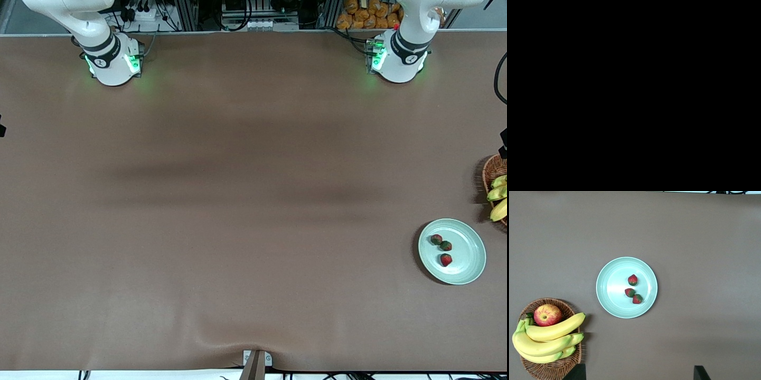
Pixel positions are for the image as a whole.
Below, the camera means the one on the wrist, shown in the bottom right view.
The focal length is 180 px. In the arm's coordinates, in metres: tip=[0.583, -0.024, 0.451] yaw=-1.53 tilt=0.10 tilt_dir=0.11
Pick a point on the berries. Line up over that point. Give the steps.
Berries: pixel (632, 280)
Where the gripper would land: (650, 326)
Offset right in the image ≈ -0.051 m
Offset up in the image ≈ 0.152 m
Image right, in the arm's axes = (cos(yaw), sin(yaw)) = (cos(-1.53), sin(-1.53)) = (0.041, -0.999)
Image up, in the arm's axes = (-sin(yaw), cos(yaw)) = (0.999, 0.041)
Move = offset right × image right + offset up × image up = -0.051 × (0.041, -0.999) + 0.152 × (0.999, 0.041) = (0.150, 0.057) m
Goal = tip + move = (0.583, -0.024) + (0.150, 0.057) = (0.733, 0.033) m
Distance to move = √(0.150² + 0.057²) = 0.160 m
Lined up before the move (within 0.02 m)? 0.160 ≥ 0.02, so no
